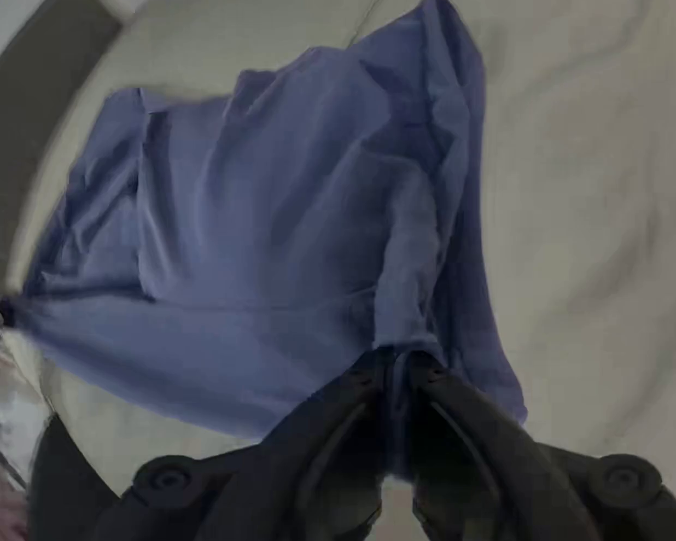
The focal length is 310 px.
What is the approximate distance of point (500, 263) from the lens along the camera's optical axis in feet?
0.438

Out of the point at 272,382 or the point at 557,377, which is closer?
the point at 557,377

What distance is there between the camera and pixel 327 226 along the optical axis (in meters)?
0.176

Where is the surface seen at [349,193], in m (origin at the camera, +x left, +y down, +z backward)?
(-0.006, -0.043, -0.172)

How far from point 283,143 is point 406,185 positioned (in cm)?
9.2

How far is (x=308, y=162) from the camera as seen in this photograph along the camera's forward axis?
0.611 feet

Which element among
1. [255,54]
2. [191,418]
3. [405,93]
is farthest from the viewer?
[255,54]

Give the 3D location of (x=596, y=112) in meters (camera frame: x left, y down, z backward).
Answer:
(-0.148, -0.089, -0.120)

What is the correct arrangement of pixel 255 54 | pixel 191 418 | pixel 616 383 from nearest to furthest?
pixel 616 383 < pixel 191 418 < pixel 255 54

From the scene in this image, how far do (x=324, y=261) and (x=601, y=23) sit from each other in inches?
10.85

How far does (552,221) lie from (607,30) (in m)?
0.179

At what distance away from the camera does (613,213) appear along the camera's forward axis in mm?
112

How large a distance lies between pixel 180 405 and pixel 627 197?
0.306 m

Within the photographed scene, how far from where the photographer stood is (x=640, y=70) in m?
0.106

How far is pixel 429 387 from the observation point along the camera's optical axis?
8.2 centimetres

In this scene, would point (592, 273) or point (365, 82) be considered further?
point (365, 82)

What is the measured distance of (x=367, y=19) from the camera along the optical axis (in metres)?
0.201

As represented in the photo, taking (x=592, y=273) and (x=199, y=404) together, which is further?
(x=199, y=404)

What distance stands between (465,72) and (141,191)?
10.68 inches

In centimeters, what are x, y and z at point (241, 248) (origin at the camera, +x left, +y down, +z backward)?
(6.2, -1.3, -19.4)

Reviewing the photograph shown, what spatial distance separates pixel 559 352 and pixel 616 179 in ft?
0.320

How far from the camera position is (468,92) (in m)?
0.152

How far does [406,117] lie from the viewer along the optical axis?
0.167 m
